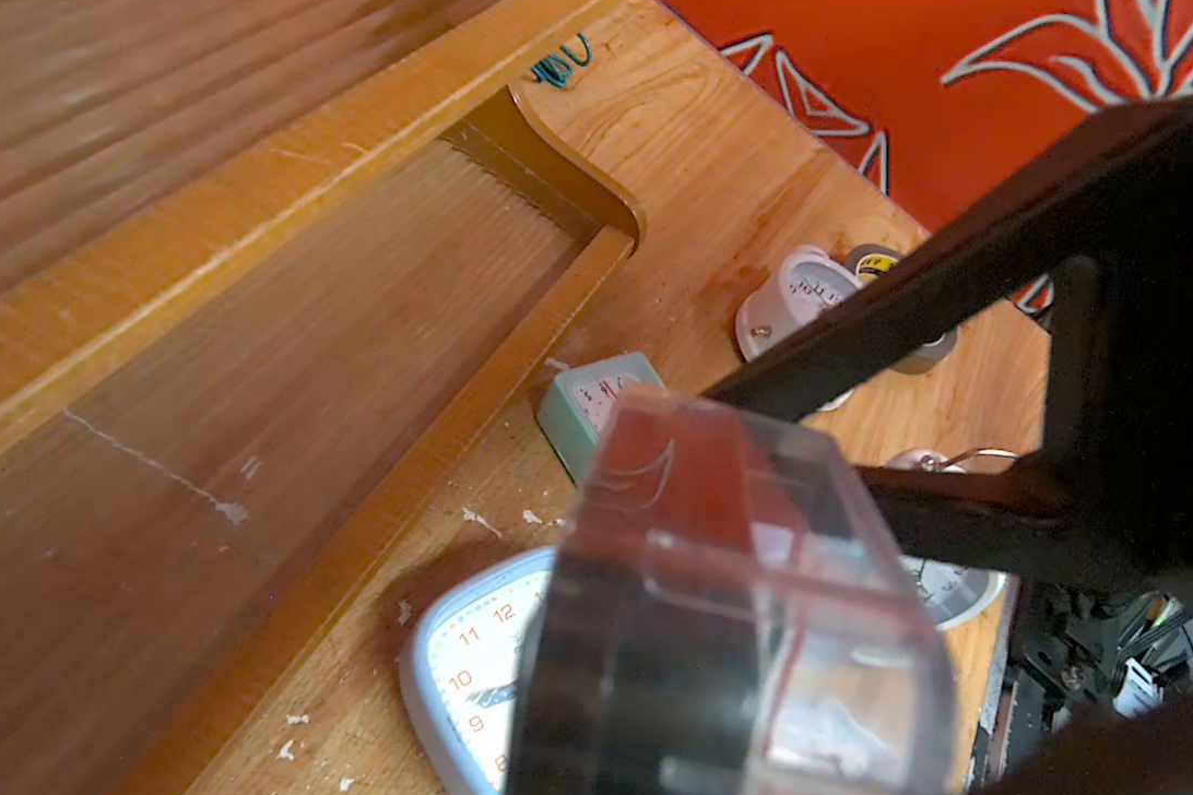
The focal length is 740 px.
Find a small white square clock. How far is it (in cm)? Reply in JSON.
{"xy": [578, 408], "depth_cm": 35.1}
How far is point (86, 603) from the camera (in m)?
0.255
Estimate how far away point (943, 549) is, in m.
0.113
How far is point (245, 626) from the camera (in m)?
0.272
